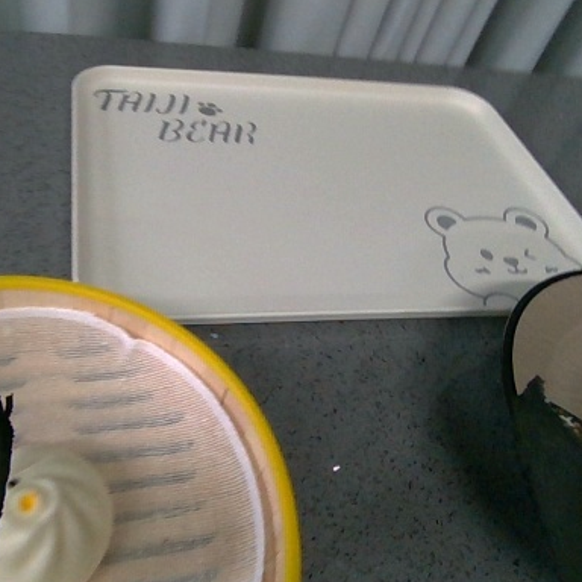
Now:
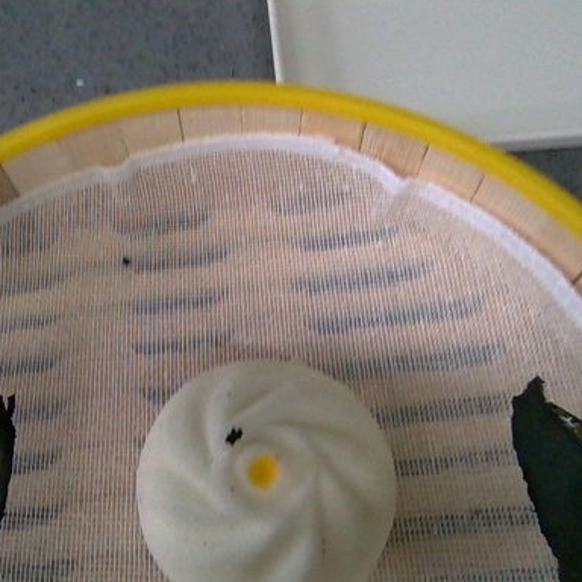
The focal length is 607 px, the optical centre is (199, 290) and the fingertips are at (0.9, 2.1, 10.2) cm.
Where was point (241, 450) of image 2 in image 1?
[15, 491]
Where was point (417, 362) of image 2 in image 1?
[140, 452]
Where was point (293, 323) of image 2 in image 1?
[64, 428]
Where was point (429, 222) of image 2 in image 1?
[151, 366]
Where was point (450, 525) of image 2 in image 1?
[148, 549]
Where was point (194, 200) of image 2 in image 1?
[6, 347]
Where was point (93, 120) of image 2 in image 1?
out of view
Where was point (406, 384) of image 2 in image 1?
[132, 465]
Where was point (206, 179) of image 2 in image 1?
[16, 334]
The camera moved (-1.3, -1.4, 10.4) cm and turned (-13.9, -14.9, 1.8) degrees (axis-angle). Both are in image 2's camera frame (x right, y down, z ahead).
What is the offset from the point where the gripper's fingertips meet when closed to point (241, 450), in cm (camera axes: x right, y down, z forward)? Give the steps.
Match in image 1: (15, 491)
Lens distortion: small
Without the rotation = (15, 491) rotated by (13.9, 14.9, -1.8) degrees = (187, 334)
Disparity in y = 334 - 450 = -116 px
Pixels from centre = 334 - 290 = 44 px
Depth = (focal length × move down - pixels from centre × move ahead) / disparity = (607 × (-1.4) - 44 × 10.4) / (-116) = (-849.8 - 457.6) / (-116) = -1307.4 / (-116) = 11.3 cm
Right of the camera = (x - centre x) × depth / focal length = (241 - 199) × 11.3 / 607 = 0.8 cm
Down from the camera = (y - centre y) × depth / focal length = (450 - 290) × 11.3 / 607 = 3.0 cm
Offset = (right, down, depth) - fingertips = (0.8, 3.0, 11.3) - (0.9, 2.1, 10.2) = (-0.1, 0.9, 1.1) cm
Is that point where the fingertips would close? maybe
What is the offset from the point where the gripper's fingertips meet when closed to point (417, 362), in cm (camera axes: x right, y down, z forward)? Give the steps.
Match in image 1: (140, 452)
Lens distortion: small
Without the rotation = (140, 452) rotated by (13.9, 14.9, -1.8) degrees = (302, 300)
Disparity in x = 302 - 417 = -115 px
Pixels from centre = 302 - 199 = 103 px
Depth = (focal length × move right - pixels from centre × move ahead) / disparity = (607 × (-1.3) - 103 × 10.4) / (-115) = (-789.1 - 1071.2) / (-115) = -1860.3 / (-115) = 16.2 cm
Right of the camera = (x - centre x) × depth / focal length = (417 - 199) × 16.2 / 607 = 5.8 cm
Down from the camera = (y - centre y) × depth / focal length = (362 - 290) × 16.2 / 607 = 1.9 cm
Offset = (right, down, depth) - fingertips = (5.8, 1.9, 16.2) - (0.9, 2.1, 10.2) = (4.9, -0.2, 6.0) cm
Is that point where the fingertips would close? no
